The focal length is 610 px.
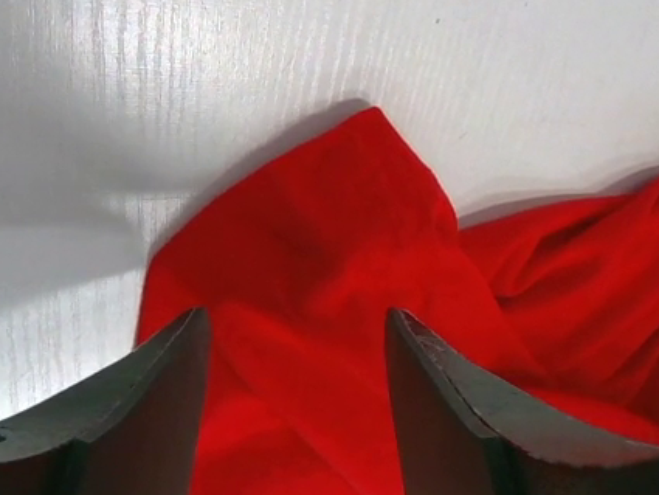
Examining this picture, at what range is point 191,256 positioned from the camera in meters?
0.161

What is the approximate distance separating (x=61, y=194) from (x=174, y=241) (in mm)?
33

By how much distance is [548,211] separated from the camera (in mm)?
246

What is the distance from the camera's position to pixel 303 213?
0.168m

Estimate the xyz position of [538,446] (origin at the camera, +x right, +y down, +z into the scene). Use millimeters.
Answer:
(23, 22, 69)

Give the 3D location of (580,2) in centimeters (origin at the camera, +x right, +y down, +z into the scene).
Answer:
(8.4, -8.3, 21.2)

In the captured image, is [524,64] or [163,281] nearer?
[163,281]

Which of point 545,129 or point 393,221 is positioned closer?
point 393,221

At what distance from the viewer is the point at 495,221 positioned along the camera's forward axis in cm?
23.5

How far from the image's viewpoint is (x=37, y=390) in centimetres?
15.4

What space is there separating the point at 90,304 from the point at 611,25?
0.666 feet

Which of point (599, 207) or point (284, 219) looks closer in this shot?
point (284, 219)

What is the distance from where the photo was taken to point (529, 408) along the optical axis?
8.8 cm

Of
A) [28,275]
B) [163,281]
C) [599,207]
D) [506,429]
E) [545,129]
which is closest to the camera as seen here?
[506,429]

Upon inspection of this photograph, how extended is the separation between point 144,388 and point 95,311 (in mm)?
69

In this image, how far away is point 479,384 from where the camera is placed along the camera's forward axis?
98 millimetres

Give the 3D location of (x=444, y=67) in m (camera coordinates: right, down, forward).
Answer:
(0.034, -0.055, 0.190)

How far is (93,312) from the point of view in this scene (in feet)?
0.506

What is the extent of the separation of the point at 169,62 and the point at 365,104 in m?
0.061

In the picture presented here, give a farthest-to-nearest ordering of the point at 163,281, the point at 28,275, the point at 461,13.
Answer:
the point at 461,13, the point at 163,281, the point at 28,275

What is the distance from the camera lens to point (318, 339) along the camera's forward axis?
0.176 m

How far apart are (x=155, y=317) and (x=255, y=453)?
2.49 inches
